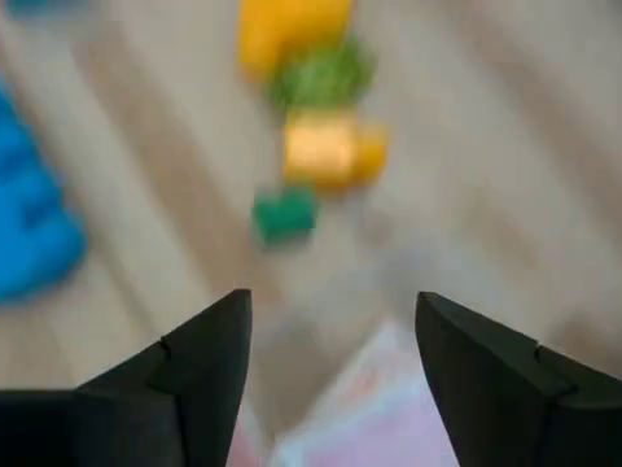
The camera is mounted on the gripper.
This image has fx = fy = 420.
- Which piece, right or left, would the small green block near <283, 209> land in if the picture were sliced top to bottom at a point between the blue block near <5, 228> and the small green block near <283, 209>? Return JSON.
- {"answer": "right"}
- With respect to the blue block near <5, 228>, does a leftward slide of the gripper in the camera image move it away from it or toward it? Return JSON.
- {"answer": "toward it"}
